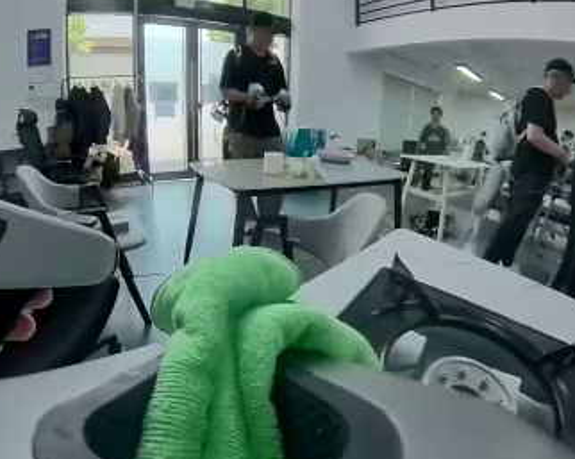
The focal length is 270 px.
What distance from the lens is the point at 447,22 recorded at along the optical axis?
9.887 feet

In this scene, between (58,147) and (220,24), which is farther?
(220,24)

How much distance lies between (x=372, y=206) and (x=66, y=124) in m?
3.300

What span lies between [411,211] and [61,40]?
455.3 centimetres

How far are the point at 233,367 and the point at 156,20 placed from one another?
425.8 centimetres

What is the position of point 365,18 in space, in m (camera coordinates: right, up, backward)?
(1.530, 3.620, -4.008)

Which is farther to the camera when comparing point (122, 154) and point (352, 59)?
point (352, 59)

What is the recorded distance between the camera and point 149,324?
1.164 m

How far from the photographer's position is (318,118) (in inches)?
174.34

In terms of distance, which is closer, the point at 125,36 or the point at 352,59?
the point at 125,36

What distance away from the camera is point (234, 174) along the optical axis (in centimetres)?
113.8

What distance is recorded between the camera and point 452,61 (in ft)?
13.266

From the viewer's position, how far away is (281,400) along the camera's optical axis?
0.258 ft

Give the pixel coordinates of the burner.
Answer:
(488, 375)

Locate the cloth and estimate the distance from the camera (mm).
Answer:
(222, 411), 69 mm

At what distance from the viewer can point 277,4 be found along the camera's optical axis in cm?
357.9

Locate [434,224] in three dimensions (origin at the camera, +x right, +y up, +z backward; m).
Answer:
(1.493, 0.041, -2.670)

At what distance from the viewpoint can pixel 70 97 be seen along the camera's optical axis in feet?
7.318

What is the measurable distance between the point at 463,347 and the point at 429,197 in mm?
2699
